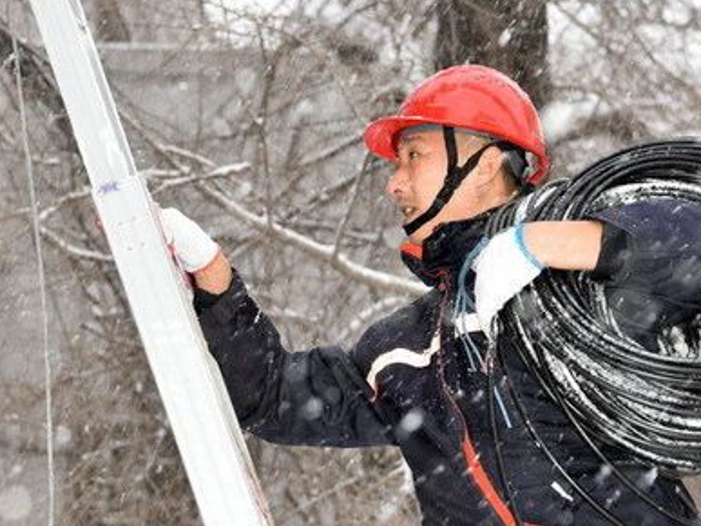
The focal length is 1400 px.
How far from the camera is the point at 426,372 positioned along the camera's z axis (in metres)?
3.16

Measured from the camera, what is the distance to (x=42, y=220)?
8.77 metres

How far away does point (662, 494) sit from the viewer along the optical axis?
3.04 meters

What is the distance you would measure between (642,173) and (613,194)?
0.11 meters

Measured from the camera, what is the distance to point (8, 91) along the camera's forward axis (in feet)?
29.1

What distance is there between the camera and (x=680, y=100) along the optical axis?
28.7 ft

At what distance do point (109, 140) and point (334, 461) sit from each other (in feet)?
19.0

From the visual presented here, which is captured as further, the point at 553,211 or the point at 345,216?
the point at 345,216

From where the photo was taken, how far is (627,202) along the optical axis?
3000 millimetres

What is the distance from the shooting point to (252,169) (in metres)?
8.94

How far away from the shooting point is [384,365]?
3.22 meters

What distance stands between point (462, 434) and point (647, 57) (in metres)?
6.21

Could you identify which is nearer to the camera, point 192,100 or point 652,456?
point 652,456

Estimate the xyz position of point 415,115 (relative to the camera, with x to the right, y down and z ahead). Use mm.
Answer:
(157, -356, 3355)

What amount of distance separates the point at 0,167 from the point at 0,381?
4.37 ft

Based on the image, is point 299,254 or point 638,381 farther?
point 299,254

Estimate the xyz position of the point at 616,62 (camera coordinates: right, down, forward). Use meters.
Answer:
(1.70, -1.28, 8.83)

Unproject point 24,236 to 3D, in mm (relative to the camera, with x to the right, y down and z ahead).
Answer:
(-1959, -159, 8482)

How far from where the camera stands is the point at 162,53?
28.5 ft

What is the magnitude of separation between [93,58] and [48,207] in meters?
5.65

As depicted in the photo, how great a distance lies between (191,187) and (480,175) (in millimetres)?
5753
